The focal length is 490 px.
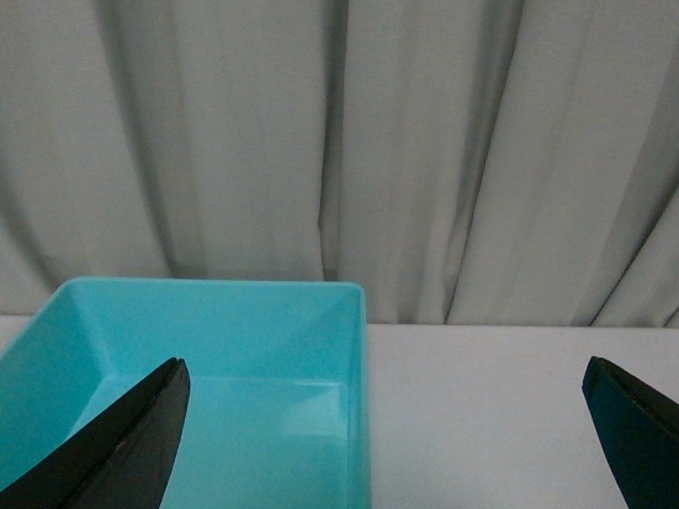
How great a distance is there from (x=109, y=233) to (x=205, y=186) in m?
0.108

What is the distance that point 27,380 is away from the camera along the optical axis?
34.6 centimetres

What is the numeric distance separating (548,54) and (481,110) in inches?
2.54

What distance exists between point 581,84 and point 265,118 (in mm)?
230

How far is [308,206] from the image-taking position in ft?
1.343

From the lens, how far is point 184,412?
0.324 feet

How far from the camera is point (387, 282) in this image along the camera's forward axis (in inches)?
18.74

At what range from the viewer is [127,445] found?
0.245 ft

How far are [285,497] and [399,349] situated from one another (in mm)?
184

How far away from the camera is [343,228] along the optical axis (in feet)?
1.419

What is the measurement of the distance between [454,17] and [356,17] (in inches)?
2.66

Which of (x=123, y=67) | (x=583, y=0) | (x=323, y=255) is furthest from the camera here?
(x=323, y=255)

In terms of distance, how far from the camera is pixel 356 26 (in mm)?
337

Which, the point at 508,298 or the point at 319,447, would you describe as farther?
the point at 508,298

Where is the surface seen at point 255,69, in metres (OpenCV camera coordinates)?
(-0.059, -0.131, 0.348)

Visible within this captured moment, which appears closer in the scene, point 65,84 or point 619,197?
point 65,84

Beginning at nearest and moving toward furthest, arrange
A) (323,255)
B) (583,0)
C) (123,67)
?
(583,0), (123,67), (323,255)

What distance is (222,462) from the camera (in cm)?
36.7

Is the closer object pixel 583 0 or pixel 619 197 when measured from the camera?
pixel 583 0

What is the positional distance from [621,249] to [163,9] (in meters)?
0.436

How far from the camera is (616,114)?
1.202ft

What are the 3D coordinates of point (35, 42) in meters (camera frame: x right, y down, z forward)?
(-0.217, -0.151, 0.346)

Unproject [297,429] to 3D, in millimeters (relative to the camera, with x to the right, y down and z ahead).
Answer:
(-34, 141, 394)
